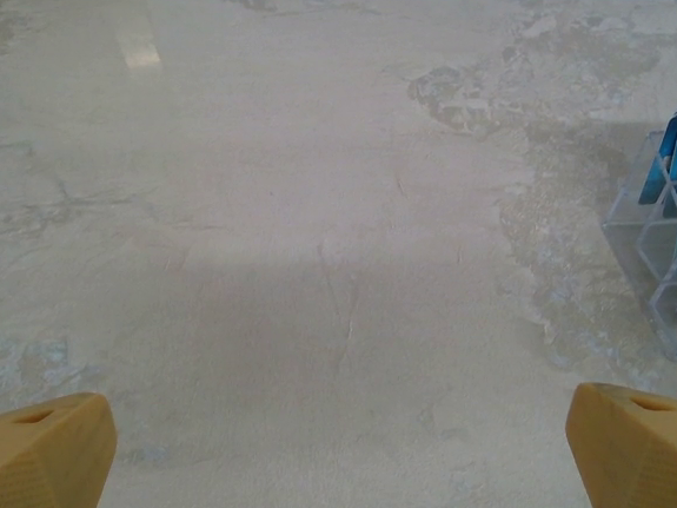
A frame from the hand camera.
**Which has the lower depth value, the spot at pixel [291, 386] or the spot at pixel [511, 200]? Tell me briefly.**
The spot at pixel [291, 386] is in front.

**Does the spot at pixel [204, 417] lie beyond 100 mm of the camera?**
Yep

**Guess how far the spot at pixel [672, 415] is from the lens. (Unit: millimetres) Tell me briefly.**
Around 76 mm.

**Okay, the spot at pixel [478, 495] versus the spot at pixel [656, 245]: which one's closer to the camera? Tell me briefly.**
Should be the spot at pixel [478, 495].

